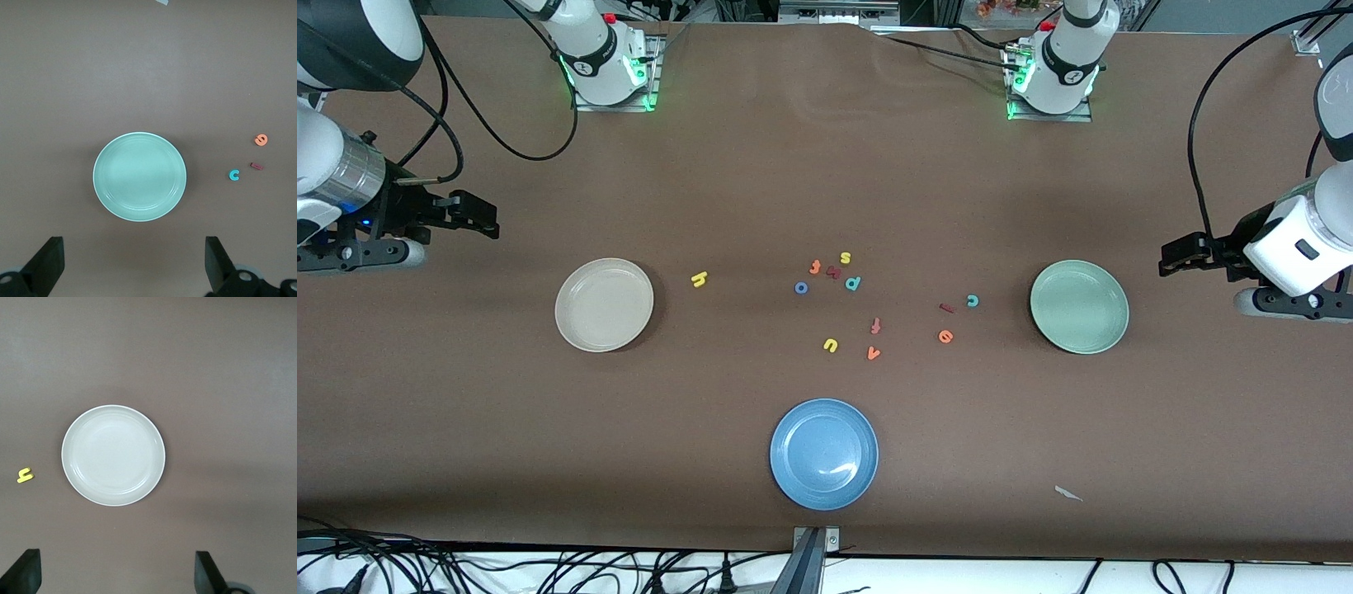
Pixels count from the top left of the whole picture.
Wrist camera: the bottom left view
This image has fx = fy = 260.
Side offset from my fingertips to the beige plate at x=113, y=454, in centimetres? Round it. Left: 3 centimetres
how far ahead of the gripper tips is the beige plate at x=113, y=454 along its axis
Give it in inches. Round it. Approx. 14 inches
